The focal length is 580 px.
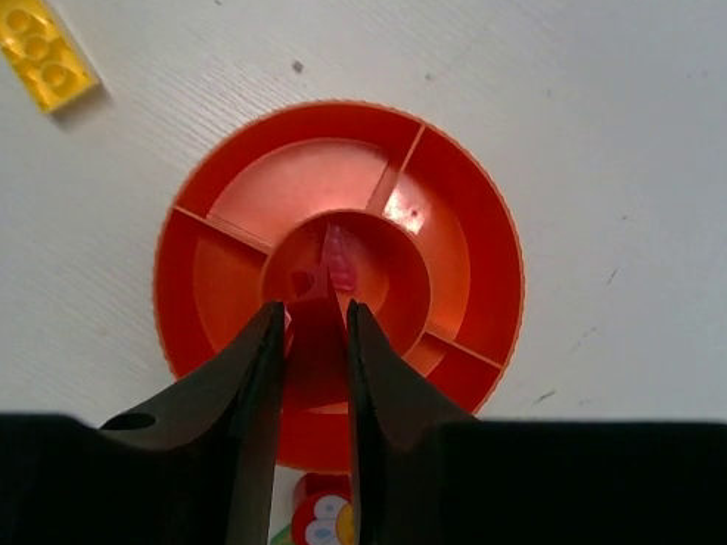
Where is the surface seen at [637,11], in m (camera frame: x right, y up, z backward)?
(0.159, 0.152, -0.332)

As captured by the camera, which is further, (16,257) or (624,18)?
(624,18)

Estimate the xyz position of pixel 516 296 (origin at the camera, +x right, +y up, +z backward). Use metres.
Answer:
(0.062, -0.010, -0.238)

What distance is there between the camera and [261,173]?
0.290 metres

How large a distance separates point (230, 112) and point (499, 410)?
8.94 inches

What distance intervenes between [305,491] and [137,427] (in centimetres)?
25.4

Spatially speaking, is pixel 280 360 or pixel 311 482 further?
pixel 311 482

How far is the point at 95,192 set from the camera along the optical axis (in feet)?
1.008

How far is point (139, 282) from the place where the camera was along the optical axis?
1.026 ft

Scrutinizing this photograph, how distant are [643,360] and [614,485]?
13.79 inches

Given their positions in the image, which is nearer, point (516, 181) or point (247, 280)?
point (247, 280)

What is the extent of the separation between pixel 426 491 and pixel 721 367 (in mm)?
385

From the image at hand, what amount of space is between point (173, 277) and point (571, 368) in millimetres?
231

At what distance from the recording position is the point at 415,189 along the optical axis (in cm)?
29.7

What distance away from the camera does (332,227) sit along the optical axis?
21.9cm

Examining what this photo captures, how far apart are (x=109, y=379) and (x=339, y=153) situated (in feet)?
0.578

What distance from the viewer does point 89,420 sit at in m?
0.315

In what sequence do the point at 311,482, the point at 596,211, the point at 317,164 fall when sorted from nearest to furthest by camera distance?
the point at 317,164 → the point at 311,482 → the point at 596,211

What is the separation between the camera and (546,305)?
33.8 centimetres

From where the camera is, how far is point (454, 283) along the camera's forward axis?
0.302m

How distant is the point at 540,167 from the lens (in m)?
0.333

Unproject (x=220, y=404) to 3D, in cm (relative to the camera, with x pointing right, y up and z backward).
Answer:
(-2.1, -1.9, -8.3)

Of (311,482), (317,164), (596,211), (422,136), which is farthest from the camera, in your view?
(596,211)
